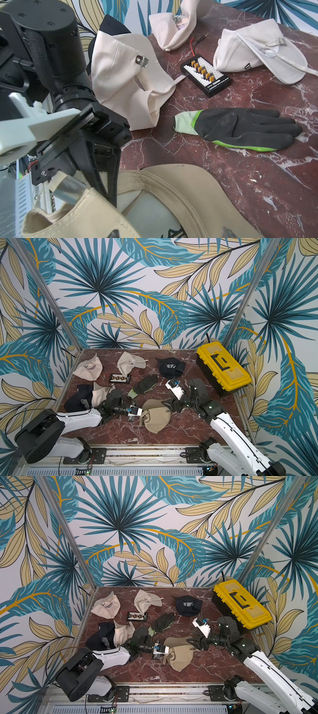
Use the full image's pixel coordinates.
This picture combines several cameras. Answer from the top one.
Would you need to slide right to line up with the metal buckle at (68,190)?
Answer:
No
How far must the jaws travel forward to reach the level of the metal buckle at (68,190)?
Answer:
0.06 meters
